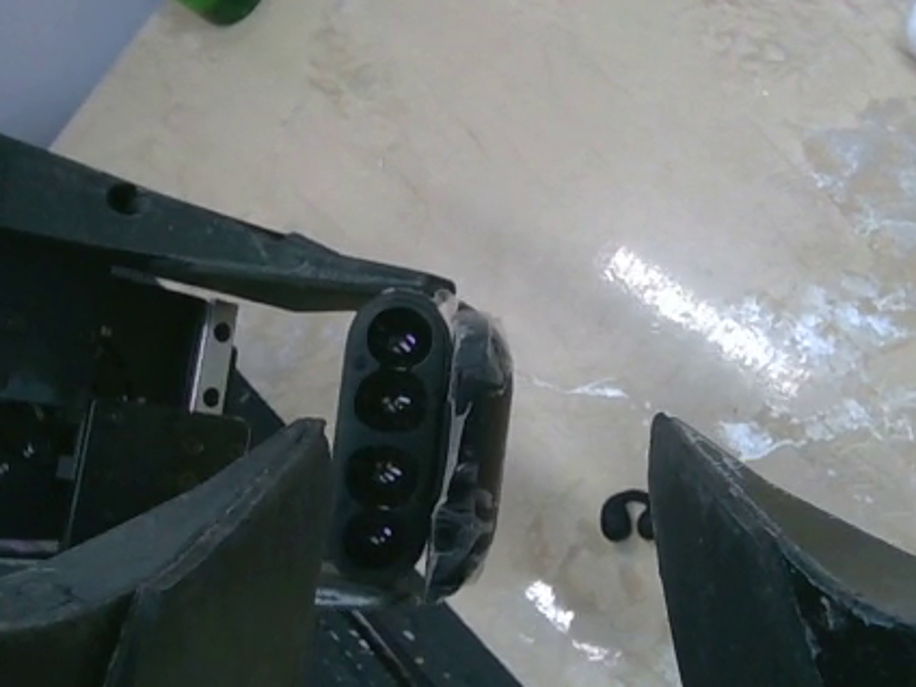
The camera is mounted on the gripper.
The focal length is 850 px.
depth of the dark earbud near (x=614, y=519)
13.9 inches.

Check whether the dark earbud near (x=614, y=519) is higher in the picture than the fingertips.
No.

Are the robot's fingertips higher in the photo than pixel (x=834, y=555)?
Yes.

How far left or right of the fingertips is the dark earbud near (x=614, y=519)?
Right 2.0 inches.

